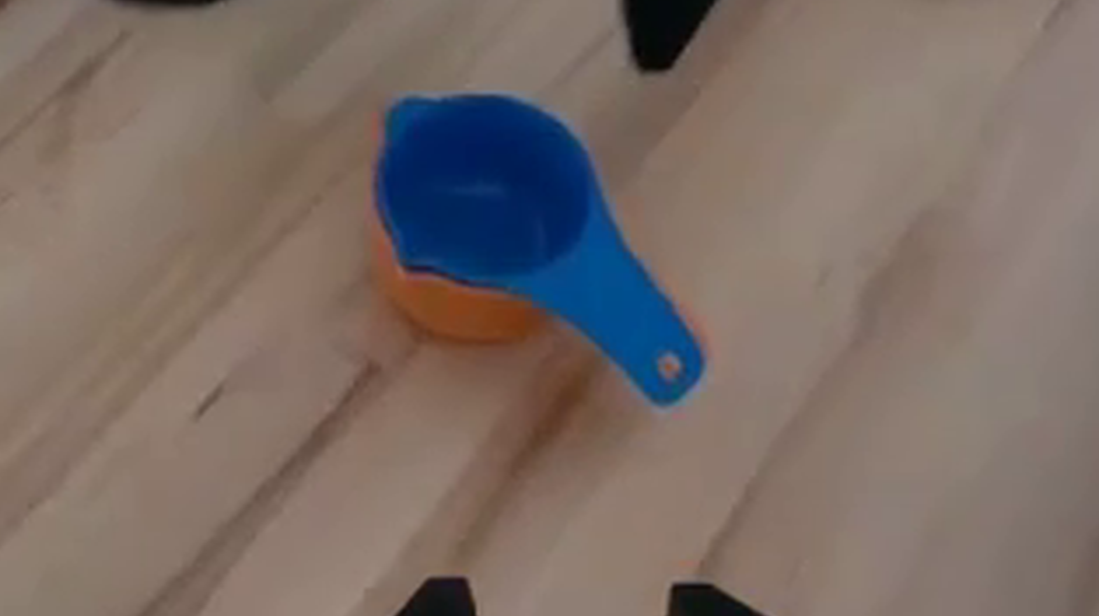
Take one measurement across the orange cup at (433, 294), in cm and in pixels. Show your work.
Actual size ≈ 6.4 cm
Edge pixels: (370, 256), (511, 341)
Apparent size = √((511 - 370)² + (341 - 256)²) = 165 px
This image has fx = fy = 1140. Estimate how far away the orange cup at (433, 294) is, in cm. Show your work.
Depth = focal length × actual size / apparent size = 1140 × 6.4 / 165 = 44.2 cm
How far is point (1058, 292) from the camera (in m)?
0.49
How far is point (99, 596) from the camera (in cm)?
39.6
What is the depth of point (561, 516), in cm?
42.6
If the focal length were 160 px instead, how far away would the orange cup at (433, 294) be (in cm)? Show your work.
Depth = focal length × actual size / apparent size = 160 × 6.4 / 165 = 6.2 cm
